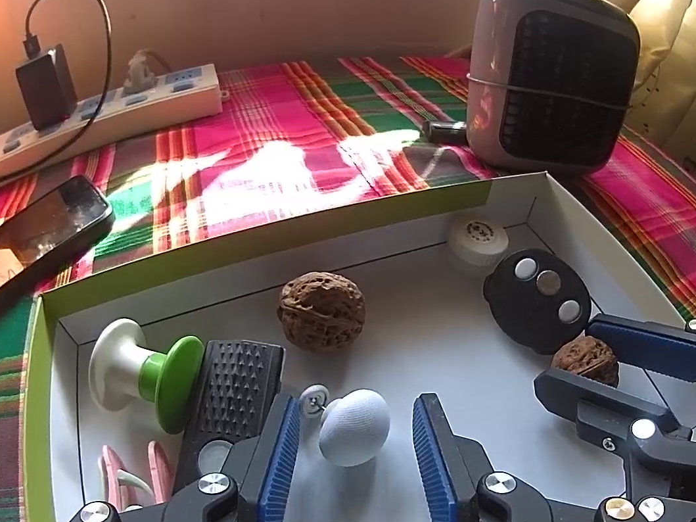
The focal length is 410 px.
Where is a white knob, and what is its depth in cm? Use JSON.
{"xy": [355, 427], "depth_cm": 11.4}
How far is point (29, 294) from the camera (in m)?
0.167
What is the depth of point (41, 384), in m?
0.108
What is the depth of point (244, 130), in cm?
27.3
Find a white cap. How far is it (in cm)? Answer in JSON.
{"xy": [478, 241], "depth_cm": 17.1}
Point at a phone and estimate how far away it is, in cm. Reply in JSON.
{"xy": [13, 264], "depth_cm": 16.6}
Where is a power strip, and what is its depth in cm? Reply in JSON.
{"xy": [116, 122], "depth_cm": 25.9}
